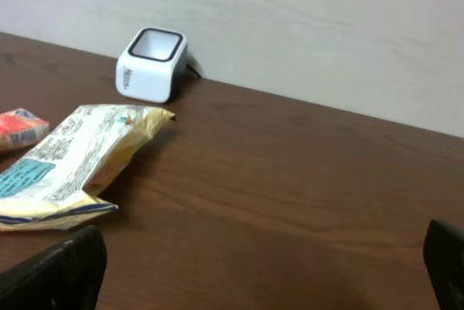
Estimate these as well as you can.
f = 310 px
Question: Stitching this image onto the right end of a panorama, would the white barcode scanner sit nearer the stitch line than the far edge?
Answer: yes

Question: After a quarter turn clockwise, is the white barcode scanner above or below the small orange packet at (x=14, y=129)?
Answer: below

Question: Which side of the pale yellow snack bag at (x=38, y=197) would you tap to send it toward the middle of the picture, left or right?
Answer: left

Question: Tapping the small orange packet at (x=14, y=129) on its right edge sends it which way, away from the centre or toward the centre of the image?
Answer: away from the centre

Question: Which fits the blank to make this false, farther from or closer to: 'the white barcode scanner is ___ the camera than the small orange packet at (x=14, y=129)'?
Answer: closer to

